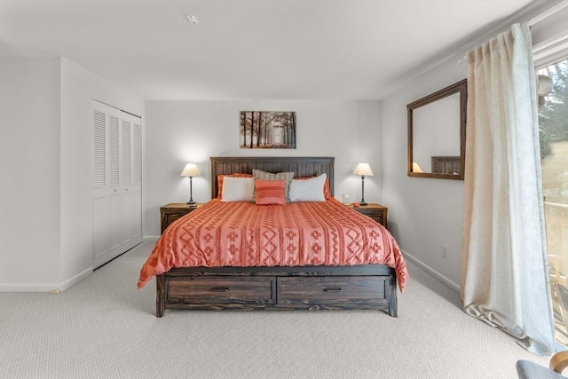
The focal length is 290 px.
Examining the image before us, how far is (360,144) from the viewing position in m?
4.75

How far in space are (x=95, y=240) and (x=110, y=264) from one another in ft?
1.36

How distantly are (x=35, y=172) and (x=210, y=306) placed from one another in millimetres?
2238

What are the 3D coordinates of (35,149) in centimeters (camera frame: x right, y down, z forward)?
(-247, -40, 287)

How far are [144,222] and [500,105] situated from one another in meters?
4.81

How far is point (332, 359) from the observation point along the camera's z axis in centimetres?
188

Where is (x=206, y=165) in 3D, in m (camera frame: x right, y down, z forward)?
(-1.27, -0.39, 4.71)

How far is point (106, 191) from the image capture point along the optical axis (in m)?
3.69

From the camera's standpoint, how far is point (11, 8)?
2.03 meters

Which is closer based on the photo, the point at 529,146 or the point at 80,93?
the point at 529,146

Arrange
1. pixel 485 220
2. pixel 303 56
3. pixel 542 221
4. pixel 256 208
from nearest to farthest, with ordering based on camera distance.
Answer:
pixel 542 221, pixel 485 220, pixel 303 56, pixel 256 208

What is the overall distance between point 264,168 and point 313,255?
8.20 feet

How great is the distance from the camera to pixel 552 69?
2.05 m

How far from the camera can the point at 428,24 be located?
2.24 meters

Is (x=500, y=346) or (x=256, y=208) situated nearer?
(x=500, y=346)

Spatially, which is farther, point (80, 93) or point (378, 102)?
point (378, 102)

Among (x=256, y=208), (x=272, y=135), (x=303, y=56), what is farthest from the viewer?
(x=272, y=135)

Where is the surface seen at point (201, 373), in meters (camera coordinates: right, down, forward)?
(-0.50, 1.11, 1.75)

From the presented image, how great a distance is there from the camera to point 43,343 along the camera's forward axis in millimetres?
2008

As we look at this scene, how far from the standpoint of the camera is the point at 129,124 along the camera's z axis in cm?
421

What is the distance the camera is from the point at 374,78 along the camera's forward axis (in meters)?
3.56

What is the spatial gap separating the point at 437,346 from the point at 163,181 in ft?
14.0

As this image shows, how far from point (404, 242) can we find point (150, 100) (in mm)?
4448
